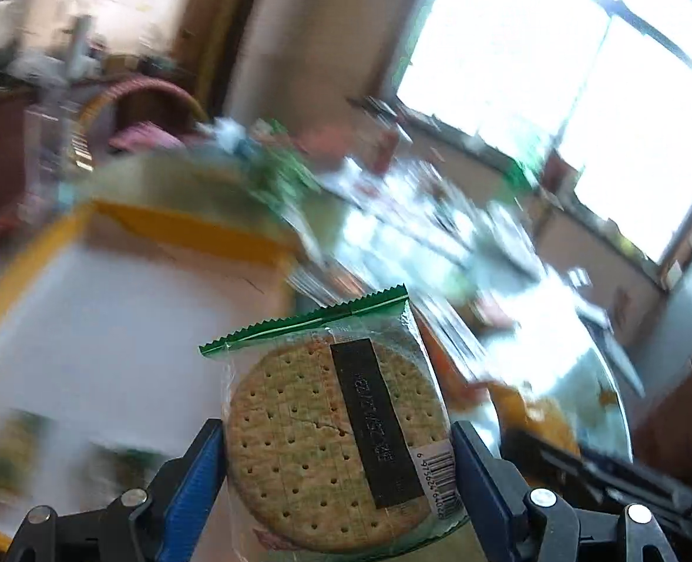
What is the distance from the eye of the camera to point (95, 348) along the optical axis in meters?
0.22

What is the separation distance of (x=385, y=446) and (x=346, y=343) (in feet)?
0.13

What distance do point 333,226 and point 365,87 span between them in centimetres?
140.8

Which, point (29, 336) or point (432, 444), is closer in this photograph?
point (432, 444)

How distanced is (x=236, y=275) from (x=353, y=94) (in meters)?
1.63

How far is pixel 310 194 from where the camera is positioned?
24.29 inches

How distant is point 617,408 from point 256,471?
61.5 cm

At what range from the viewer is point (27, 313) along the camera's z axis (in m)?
0.21

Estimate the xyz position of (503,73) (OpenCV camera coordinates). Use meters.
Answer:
(0.757, -1.039, 1.442)

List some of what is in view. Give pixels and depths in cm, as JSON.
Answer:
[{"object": "wicker basket", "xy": [137, 108], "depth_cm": 122.1}, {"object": "yellow-rimmed white tray", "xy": [120, 320], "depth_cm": 25.1}]

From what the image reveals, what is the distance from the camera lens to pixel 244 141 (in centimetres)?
55.7

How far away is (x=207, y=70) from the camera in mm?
1505

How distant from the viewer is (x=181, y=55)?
54.03 inches

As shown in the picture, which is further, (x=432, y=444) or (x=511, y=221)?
(x=511, y=221)

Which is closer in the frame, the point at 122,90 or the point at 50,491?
the point at 50,491

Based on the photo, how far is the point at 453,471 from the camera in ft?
0.31

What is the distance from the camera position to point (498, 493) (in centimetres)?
7.1

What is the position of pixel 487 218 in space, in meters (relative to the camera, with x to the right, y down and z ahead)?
(0.331, -0.153, 0.803)
